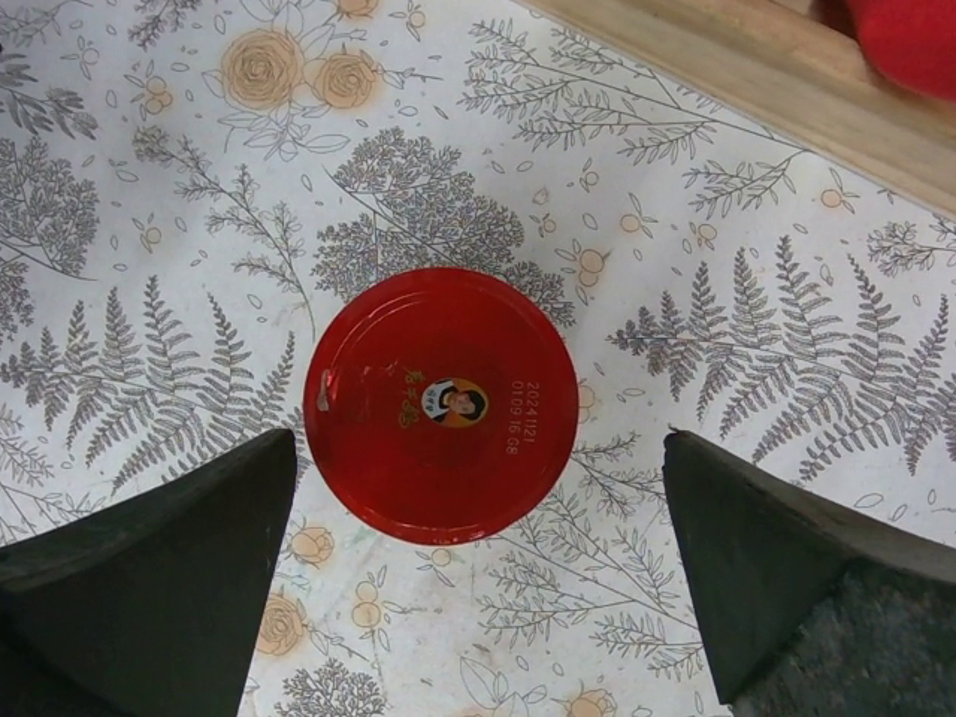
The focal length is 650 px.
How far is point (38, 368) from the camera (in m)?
0.30
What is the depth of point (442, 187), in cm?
29.2
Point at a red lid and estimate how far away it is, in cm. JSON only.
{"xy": [441, 410], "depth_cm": 15.0}
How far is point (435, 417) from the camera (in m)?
0.15
